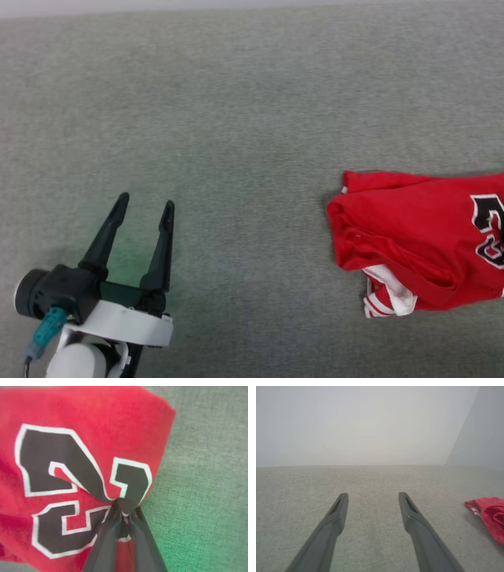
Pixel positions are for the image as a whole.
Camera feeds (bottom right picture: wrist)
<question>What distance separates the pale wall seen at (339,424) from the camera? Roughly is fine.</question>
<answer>around 43 centimetres</answer>
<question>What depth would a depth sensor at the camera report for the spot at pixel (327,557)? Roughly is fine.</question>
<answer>around 6 centimetres</answer>
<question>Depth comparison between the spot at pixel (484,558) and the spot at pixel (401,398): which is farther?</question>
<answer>the spot at pixel (401,398)</answer>
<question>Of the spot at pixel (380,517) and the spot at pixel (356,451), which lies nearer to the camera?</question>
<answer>the spot at pixel (380,517)</answer>
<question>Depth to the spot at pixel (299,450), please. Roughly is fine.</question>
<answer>around 43 centimetres</answer>
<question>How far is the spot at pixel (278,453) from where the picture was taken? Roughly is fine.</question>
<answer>around 41 centimetres</answer>
